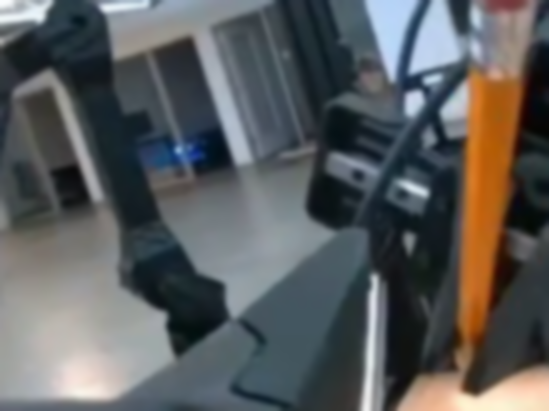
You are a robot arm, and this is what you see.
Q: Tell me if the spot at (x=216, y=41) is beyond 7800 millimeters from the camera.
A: no
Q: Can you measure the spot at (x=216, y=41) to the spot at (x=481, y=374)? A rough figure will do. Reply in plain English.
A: The spot at (x=216, y=41) and the spot at (x=481, y=374) sit about 5246 millimeters from each other.
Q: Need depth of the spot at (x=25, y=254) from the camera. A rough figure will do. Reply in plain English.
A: Measured from the camera, the spot at (x=25, y=254) is 5560 millimeters away.
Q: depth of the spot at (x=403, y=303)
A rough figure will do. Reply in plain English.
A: The camera is separated from the spot at (x=403, y=303) by 614 millimeters.
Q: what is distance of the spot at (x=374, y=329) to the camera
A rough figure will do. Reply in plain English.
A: In camera coordinates, the spot at (x=374, y=329) has a depth of 592 millimeters.
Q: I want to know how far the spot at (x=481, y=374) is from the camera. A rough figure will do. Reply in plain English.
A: The camera's distance to the spot at (x=481, y=374) comes out to 222 millimeters.
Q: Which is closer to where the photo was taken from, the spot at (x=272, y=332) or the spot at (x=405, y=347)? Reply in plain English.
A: Between the spot at (x=272, y=332) and the spot at (x=405, y=347), the one more in the foreground is the spot at (x=272, y=332).
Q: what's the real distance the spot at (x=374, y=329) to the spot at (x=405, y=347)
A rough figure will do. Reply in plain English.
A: Measured in 3D, the distance from the spot at (x=374, y=329) to the spot at (x=405, y=347) is 48 millimeters.
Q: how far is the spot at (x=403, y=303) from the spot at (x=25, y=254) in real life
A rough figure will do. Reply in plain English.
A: Measured in 3D, the distance from the spot at (x=25, y=254) to the spot at (x=403, y=303) is 5297 millimeters.
